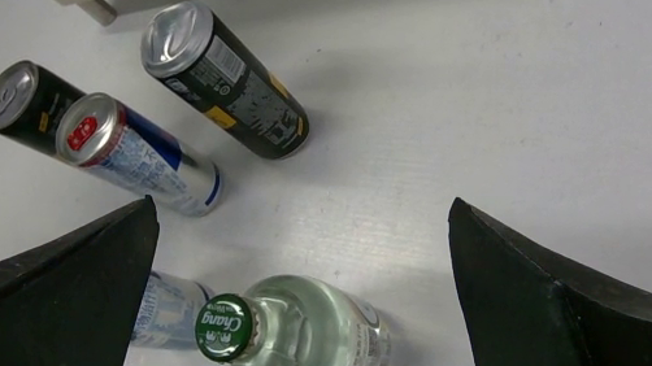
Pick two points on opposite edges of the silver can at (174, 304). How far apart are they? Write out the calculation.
Physical size ≈ 4.8 cm
Opposite edges: (162, 348), (182, 280)
Size in pixels = √((182 - 162)² + (348 - 280)²) = 71 px
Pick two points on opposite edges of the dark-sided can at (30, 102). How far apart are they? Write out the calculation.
Physical size ≈ 5.5 cm
Opposite edges: (13, 139), (46, 69)
Size in pixels = √((46 - 13)² + (139 - 69)²) = 77 px
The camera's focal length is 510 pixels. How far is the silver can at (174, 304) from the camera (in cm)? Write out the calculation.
Depth = focal length · physical size / size in pixels = 510 · 4.8 / 71 = 34.5 cm
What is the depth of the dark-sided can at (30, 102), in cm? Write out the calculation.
Depth = focal length · physical size / size in pixels = 510 · 5.5 / 77 = 36.4 cm
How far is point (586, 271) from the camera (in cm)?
9.3
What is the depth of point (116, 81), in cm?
54.3
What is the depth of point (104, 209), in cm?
48.1
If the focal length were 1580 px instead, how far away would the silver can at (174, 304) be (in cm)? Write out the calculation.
Depth = focal length · physical size / size in pixels = 1580 · 4.8 / 71 = 106.8 cm
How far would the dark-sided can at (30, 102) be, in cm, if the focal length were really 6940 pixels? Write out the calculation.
Depth = focal length · physical size / size in pixels = 6940 · 5.5 / 77 = 495.7 cm
